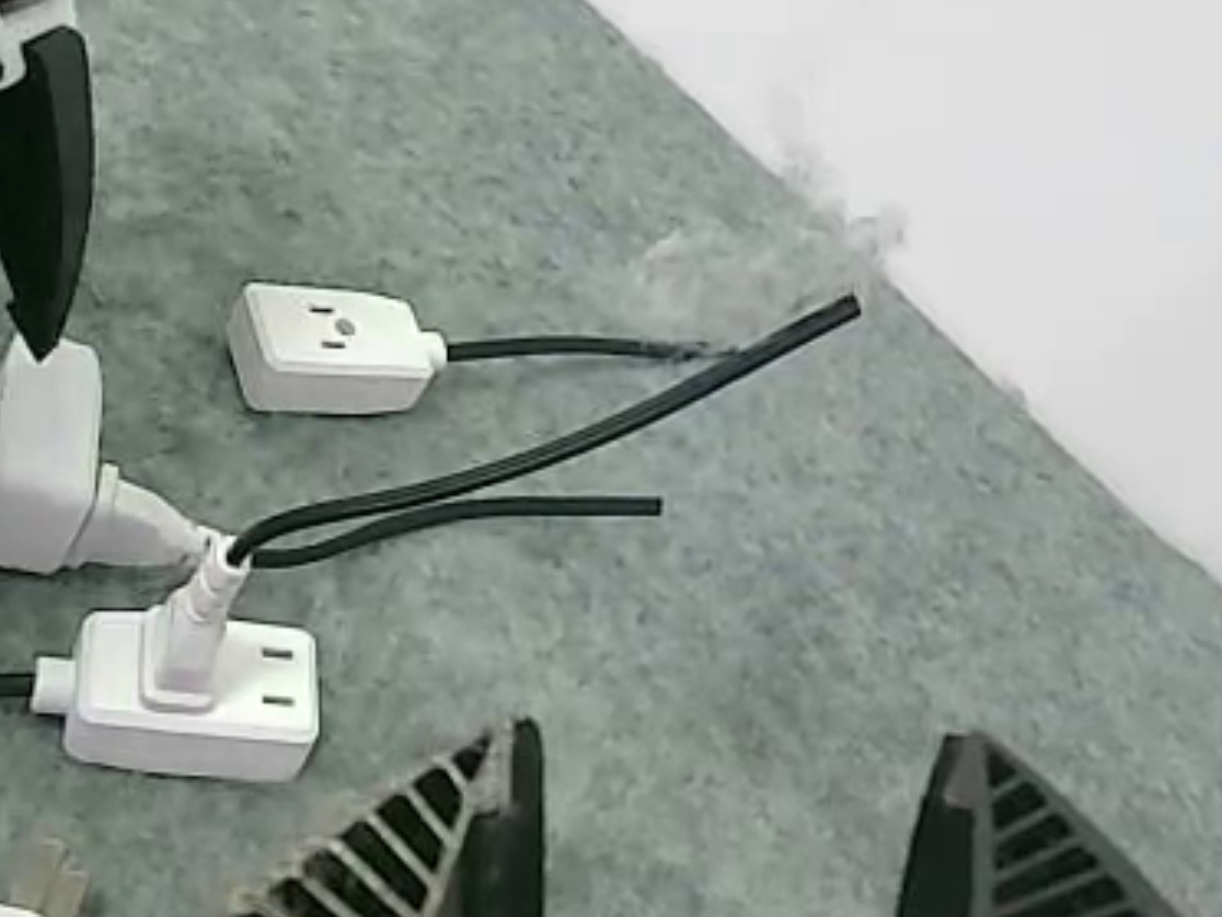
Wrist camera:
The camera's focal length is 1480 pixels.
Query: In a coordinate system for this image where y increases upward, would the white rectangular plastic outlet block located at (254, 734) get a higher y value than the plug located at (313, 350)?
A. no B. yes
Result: A
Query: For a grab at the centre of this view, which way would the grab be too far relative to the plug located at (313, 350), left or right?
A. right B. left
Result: A
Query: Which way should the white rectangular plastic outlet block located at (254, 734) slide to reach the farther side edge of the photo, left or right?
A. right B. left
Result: A
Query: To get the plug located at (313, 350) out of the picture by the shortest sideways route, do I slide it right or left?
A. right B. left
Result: B
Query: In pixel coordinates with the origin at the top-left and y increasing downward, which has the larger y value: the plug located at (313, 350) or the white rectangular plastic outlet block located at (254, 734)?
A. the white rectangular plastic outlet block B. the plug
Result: A
